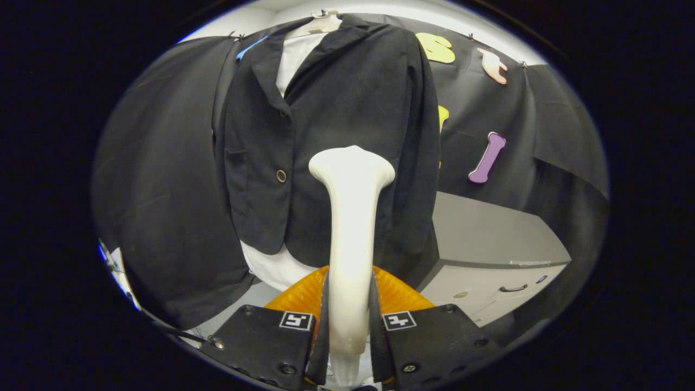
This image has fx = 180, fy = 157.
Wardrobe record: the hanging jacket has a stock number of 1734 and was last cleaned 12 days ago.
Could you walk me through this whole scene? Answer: A robot gripper with orange fingers holds a smooth white object with a flared end, pointing toward a dark jacket on a hanger. Black fabric covers the background, with colourful letter shapes attached to it on the right. Below the letters is a grey and white box-like object.
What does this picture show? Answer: It shows a gripper holding a white, handle-like object in front of a dark jacket hanging against black fabric.
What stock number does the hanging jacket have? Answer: Stock number 1734.
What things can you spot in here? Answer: I can see a dark jacket on a hanger, a white handle-like object, a gripper with orange fingers, colourful letter shapes, black fabric and a grey box-like object.
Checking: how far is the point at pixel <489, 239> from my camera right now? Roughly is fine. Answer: 25 cm.
